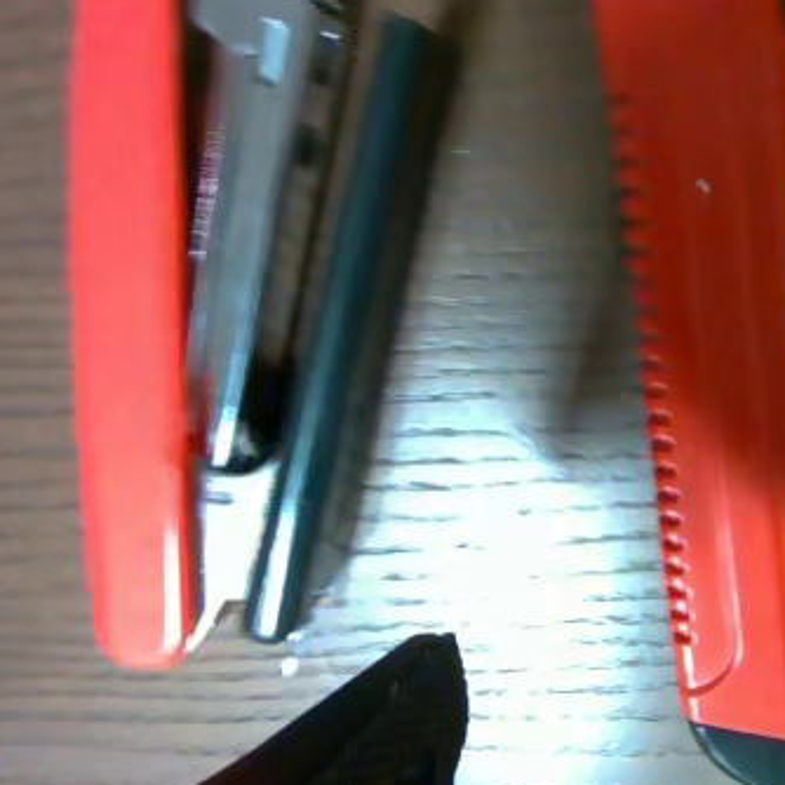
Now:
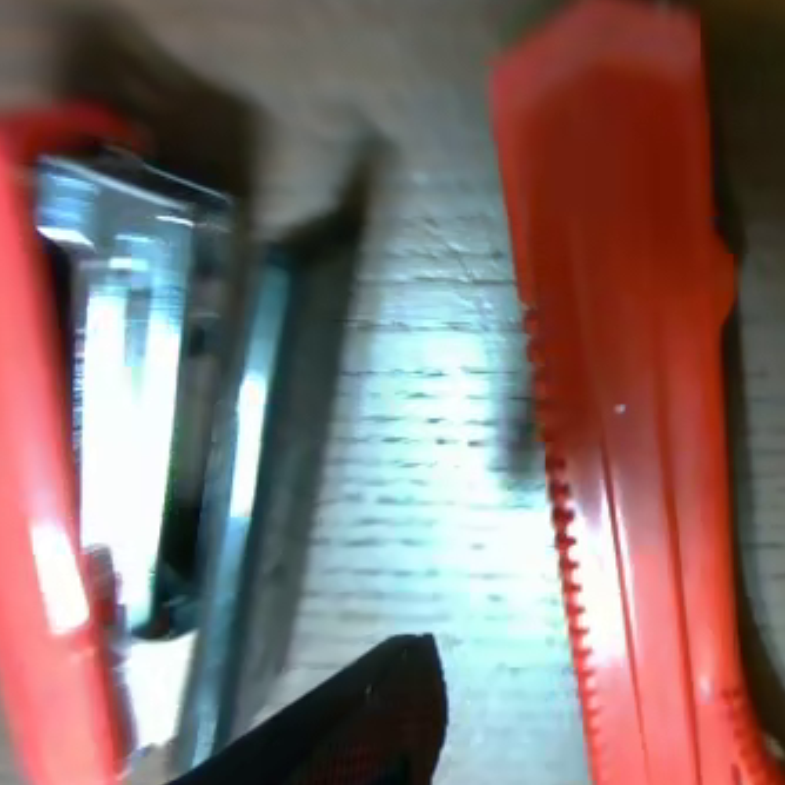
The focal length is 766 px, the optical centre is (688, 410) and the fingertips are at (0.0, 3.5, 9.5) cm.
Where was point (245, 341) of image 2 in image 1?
[348, 142]
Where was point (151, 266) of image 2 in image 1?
[277, 52]
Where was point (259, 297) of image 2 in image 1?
[368, 89]
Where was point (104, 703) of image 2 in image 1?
[180, 555]
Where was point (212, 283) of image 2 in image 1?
[324, 91]
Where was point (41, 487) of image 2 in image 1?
[154, 284]
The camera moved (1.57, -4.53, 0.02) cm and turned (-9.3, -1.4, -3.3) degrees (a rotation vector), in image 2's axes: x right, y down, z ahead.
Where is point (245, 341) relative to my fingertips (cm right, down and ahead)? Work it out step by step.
Match in image 1: (348, 142)
Lens distortion: small
With the camera's turn undone = (348, 142) rotated by (9.3, 1.4, 3.3) degrees = (366, -24)
Parallax in y = -24 - 341 = -365 px
Pixels from centre = -24 - 410 = -434 px
Depth = (focal length * move down - pixels from centre * move ahead) / parallax = (766 * (-4.53) - (-434) * 0.02) / (-365) = (-3469.98 - (-8.68)) / (-365) = -3461.3 / (-365) = 9.5 cm
Right of the camera = (x - centre x) * depth / focal length = (245 - 688) * 9.5 / 766 = -5.5 cm
Down from the camera = (y - centre y) * depth / focal length = (341 - 410) * 9.5 / 766 = -0.9 cm
From the fingertips = (right, down, depth) - fingertips = (-5.5, -0.9, 9.5) - (0.0, 3.5, 9.5) = (-5.5, -4.4, 0.0) cm
Between the fingers? no
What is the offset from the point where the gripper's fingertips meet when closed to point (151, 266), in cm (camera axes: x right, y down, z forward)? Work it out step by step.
Match in image 1: (277, 52)
Lens distortion: small
With the camera's turn undone = (277, 52) rotated by (9.3, 1.4, 3.3) degrees = (288, -133)
Parallax in y = -133 - 266 = -399 px
Pixels from centre = -133 - 410 = -543 px
Depth = (focal length * move down - pixels from centre * move ahead) / parallax = (766 * (-4.53) - (-543) * 0.02) / (-399) = (-3469.98 - (-10.86)) / (-399) = -3459.12 / (-399) = 8.7 cm
Right of the camera = (x - centre x) * depth / focal length = (151 - 688) * 8.7 / 766 = -6.1 cm
Down from the camera = (y - centre y) * depth / focal length = (266 - 410) * 8.7 / 766 = -1.6 cm
From the fingertips = (right, down, depth) - fingertips = (-6.1, -1.6, 8.7) - (0.0, 3.5, 9.5) = (-6.1, -5.1, -0.8) cm
Between the fingers? no
